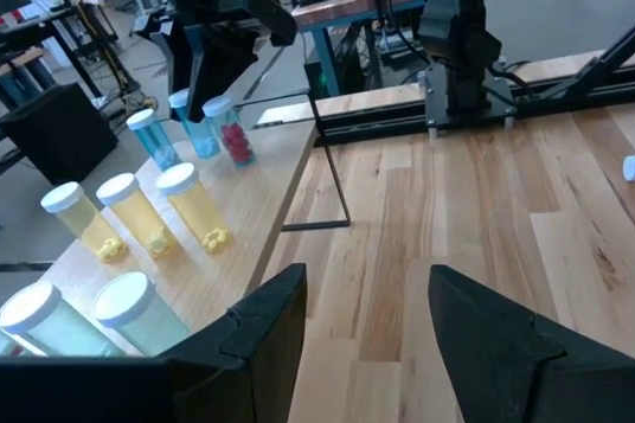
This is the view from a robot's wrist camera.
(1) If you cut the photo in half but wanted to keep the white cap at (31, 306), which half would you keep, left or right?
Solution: left
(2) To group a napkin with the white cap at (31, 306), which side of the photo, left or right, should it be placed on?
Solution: left
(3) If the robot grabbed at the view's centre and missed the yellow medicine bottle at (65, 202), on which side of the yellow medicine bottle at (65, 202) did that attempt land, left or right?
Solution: right
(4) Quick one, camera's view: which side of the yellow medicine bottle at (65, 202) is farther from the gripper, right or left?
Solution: left
